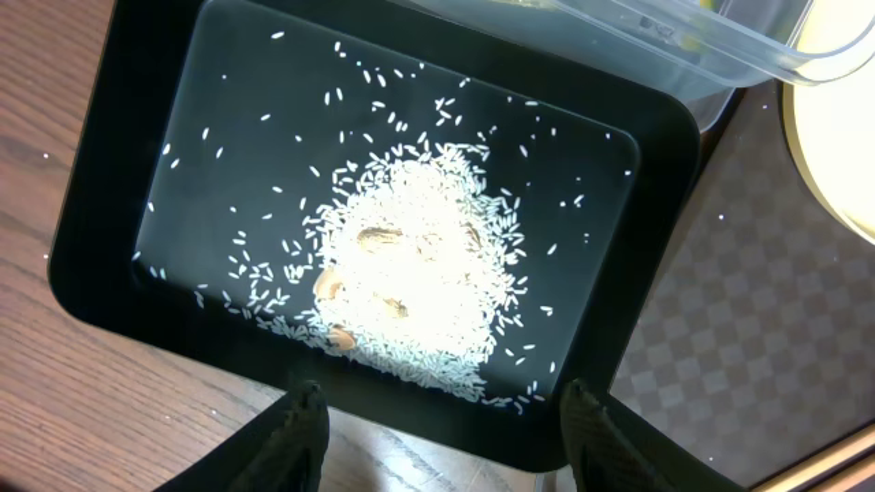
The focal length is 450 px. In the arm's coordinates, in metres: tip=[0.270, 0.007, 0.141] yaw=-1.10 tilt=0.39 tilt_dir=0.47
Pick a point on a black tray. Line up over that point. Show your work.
Black tray: at (111, 294)
Where the gripper would land: (438, 290)
Error right in the image ≈ -0.172 m
Error up in the image ≈ -0.002 m
Image right, in the arm's axes = (cos(yaw), sin(yaw)) = (cos(-1.10), sin(-1.10)) = (0.454, -0.891)
Image up, in the arm's axes = (-sin(yaw), cos(yaw)) = (0.891, 0.454)
Move = error right * image right + error up * image up = -0.172 * (0.454, -0.891) + (-0.002) * (0.891, 0.454) = (-0.080, 0.152) m
Goal = tip + move = (0.270, 0.007) + (-0.080, 0.152) = (0.190, 0.159) m
Distance to move = sqrt((-0.080)^2 + 0.152^2) = 0.172 m
Lined up before moving (within 0.02 m)? 0.172 >= 0.02, so no
